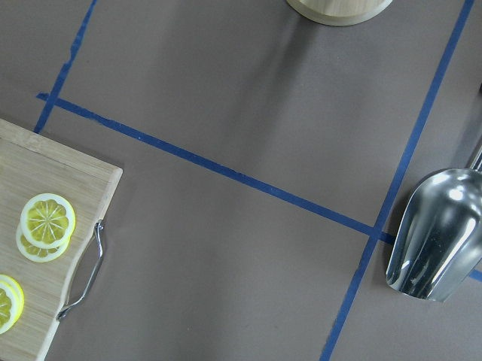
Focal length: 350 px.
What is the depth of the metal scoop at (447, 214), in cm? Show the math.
Actual size ≈ 14.1 cm
Opposite edges: (424, 298), (461, 169)
Size in the image = √((461 − 424)² + (298 − 169)²) = 134 px
Depth = focal length × actual size / size in the image = 350 × 14.1 / 134 = 36.8 cm
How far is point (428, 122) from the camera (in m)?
0.393
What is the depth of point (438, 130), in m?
0.392
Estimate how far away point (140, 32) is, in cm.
40.1
